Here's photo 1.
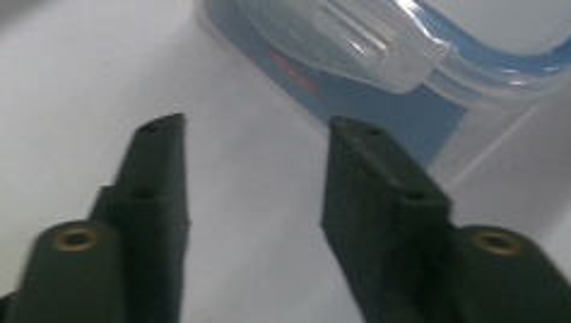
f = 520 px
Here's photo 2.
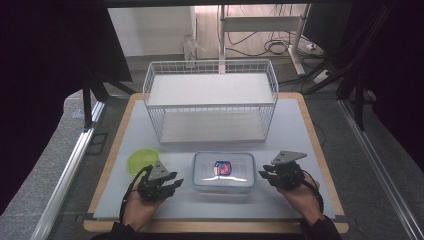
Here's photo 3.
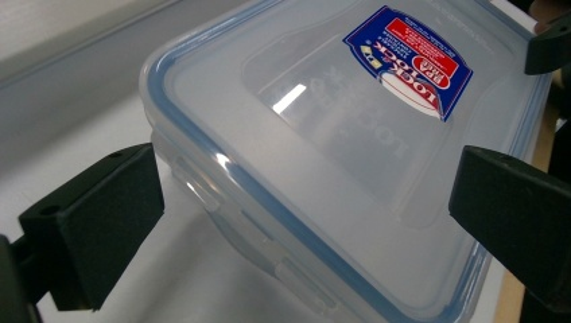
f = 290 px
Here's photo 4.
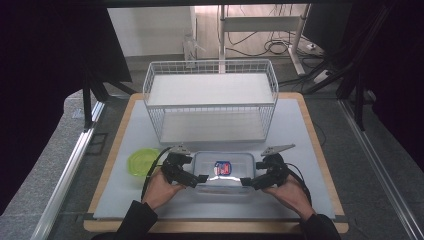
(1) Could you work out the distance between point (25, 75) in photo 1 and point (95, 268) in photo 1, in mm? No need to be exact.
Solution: About 134mm.
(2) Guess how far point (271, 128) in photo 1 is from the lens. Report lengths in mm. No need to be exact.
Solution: About 176mm.
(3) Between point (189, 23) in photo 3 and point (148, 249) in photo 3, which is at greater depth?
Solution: Point (189, 23) in photo 3.
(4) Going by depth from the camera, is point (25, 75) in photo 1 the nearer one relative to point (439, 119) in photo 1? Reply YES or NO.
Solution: NO.
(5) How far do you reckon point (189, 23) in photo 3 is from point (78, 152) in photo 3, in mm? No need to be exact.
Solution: About 110mm.
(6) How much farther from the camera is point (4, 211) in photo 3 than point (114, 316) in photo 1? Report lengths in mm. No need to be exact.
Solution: 59mm.
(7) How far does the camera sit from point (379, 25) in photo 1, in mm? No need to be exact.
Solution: About 122mm.
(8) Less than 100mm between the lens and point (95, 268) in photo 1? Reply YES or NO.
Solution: YES.
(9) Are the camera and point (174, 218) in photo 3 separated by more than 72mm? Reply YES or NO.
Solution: YES.
